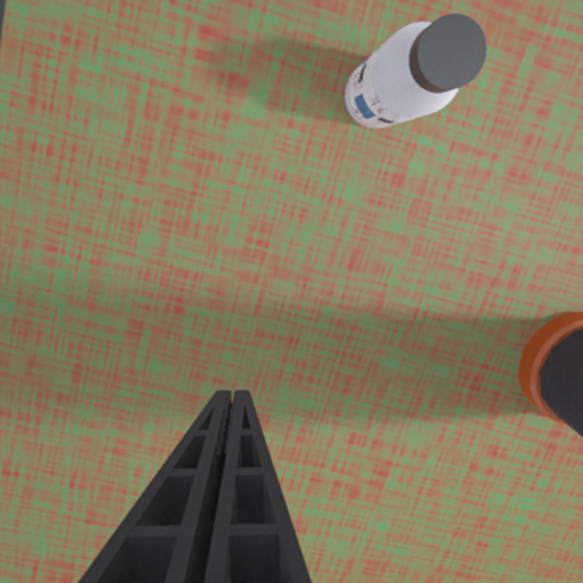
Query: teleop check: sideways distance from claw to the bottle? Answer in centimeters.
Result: 7.7 right
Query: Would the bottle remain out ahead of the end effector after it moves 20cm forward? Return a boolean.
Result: false
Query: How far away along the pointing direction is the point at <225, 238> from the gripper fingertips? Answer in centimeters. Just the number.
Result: 22.5
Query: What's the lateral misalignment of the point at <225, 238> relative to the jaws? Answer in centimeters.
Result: 2.0 left
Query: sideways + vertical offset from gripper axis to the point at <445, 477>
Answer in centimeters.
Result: 16.1 right; 17.0 down
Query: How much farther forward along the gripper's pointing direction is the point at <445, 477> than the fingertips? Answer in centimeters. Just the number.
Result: 24.3
